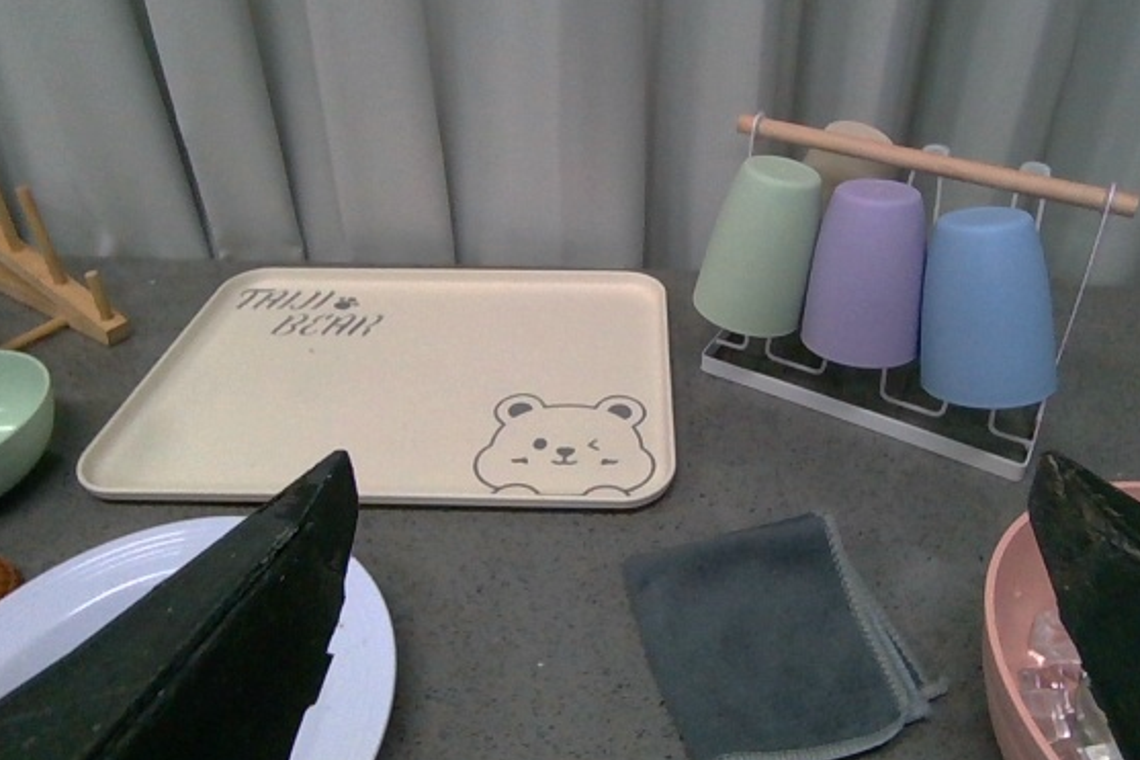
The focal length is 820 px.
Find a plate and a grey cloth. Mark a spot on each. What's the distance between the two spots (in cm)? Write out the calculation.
Plate: pixel (70, 601), depth ≈ 40.6 cm
Grey cloth: pixel (780, 666), depth ≈ 39.2 cm
Difference in the image plane ≈ 35.5 cm
Depth difference = 40.6 - 39.2 = 1.4 cm
Distance = √(difference in the image plane² + depth difference²) = √(35.5² + 1.4²) = 35.5 cm
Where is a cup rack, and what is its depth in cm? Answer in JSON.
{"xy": [885, 402], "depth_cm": 56.5}
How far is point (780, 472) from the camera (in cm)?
52.1
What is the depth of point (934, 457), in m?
0.532
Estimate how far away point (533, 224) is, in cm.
72.8
